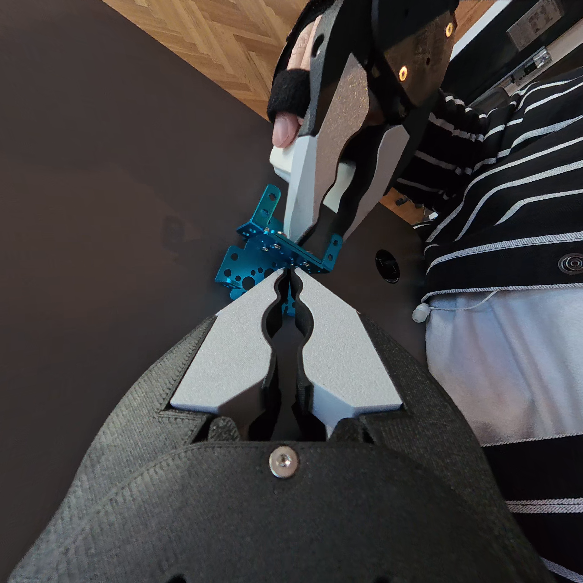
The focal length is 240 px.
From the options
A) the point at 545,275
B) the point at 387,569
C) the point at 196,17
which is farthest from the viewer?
the point at 196,17

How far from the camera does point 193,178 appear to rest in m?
0.15

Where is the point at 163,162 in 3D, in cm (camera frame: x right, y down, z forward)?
(-7.7, -7.8, 14.8)

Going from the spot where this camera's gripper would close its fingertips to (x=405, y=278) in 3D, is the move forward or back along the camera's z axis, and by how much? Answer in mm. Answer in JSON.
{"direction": "forward", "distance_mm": 102}

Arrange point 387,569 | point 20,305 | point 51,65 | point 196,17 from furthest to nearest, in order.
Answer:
point 196,17
point 51,65
point 20,305
point 387,569

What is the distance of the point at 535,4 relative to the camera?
277.3 centimetres

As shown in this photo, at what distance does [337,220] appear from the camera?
0.17 m

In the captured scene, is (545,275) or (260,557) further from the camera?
(545,275)

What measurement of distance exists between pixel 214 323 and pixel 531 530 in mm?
221

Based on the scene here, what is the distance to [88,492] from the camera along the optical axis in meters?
0.05

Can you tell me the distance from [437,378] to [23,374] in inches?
10.38

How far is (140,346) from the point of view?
115 mm

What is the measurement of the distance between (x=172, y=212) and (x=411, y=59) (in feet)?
0.52

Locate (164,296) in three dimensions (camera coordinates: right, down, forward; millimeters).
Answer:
(-66, 3, 126)

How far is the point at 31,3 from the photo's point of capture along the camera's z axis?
13.2 cm

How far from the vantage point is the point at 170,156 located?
0.497 ft

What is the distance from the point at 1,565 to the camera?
0.08 metres

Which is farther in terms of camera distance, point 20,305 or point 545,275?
point 545,275

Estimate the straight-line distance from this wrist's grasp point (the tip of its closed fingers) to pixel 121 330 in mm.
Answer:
93

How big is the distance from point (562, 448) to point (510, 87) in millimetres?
4879

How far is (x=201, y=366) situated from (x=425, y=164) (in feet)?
1.06

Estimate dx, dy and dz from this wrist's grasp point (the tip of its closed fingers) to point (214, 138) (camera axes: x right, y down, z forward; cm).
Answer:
(-5.4, -9.4, 2.1)

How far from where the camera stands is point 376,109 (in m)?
0.16

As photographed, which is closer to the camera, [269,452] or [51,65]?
[269,452]

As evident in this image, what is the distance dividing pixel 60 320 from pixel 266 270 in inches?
3.88

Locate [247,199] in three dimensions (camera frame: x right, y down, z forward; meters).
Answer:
(-0.031, -0.066, 0.174)

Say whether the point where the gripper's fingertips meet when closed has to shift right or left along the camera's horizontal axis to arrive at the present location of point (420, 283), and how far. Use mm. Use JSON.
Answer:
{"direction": "right", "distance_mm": 141}
